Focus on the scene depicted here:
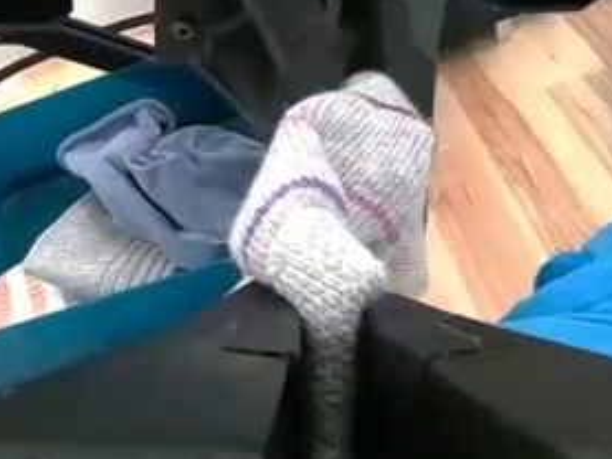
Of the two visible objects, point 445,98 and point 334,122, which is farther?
point 445,98

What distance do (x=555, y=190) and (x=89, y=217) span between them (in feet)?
0.838

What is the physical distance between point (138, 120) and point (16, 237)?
0.125 meters

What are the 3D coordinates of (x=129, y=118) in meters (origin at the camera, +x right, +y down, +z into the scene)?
(-0.112, -0.070, 0.441)

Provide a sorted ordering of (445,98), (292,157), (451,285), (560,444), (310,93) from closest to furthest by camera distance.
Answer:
(560,444) → (292,157) → (310,93) → (451,285) → (445,98)

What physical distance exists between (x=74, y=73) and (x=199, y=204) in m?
0.259

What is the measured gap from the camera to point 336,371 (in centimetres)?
8.3

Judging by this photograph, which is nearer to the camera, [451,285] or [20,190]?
[451,285]

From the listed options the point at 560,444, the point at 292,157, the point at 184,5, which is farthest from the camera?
the point at 184,5

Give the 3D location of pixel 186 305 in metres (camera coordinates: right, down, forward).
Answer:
(-0.060, 0.038, 0.357)

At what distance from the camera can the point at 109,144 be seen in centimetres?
41.3

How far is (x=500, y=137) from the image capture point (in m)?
0.429

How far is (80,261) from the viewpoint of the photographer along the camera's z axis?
38.2 cm

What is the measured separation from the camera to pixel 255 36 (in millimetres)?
162

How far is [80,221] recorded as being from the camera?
0.388 m

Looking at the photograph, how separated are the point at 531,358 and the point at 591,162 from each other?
1.212 feet

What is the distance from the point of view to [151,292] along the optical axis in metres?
0.343

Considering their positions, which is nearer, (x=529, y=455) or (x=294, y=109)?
(x=529, y=455)

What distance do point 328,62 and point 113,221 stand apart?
277 mm

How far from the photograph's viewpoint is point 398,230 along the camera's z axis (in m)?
0.108

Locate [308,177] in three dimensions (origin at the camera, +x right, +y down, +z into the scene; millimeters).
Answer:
(0, -7, 94)

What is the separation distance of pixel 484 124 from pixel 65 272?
261 millimetres

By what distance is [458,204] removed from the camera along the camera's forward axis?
0.406m
